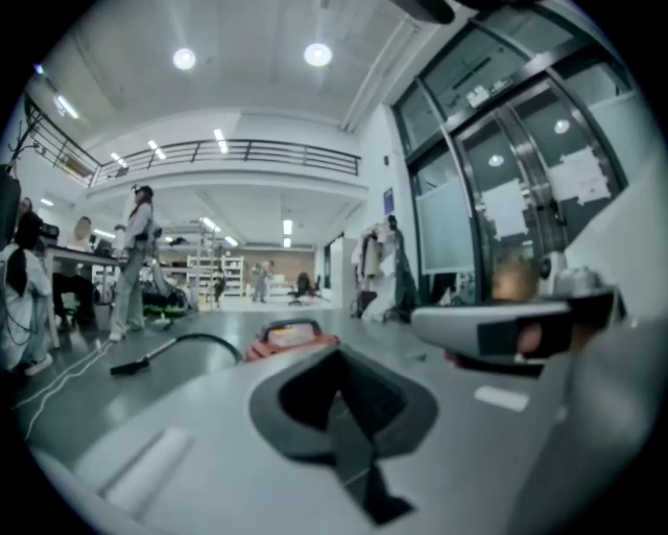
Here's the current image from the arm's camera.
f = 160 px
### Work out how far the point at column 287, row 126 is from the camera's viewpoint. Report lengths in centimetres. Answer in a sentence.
The distance between the lens and the point at column 287, row 126 is 280.6 centimetres.

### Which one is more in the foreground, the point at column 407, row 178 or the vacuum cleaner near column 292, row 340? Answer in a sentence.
In the comparison between the point at column 407, row 178 and the vacuum cleaner near column 292, row 340, the closer to the camera is the vacuum cleaner near column 292, row 340.

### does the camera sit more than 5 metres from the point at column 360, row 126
no

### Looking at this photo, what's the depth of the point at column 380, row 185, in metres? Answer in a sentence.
The z-distance from the camera to the point at column 380, row 185 is 2.647 metres.

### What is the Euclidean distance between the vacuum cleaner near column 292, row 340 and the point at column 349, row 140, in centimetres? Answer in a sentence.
distance from the vacuum cleaner near column 292, row 340 to the point at column 349, row 140 is roughly 451.8 centimetres

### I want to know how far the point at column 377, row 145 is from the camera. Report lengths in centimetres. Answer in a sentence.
The point at column 377, row 145 has a depth from the camera of 268.7 centimetres.

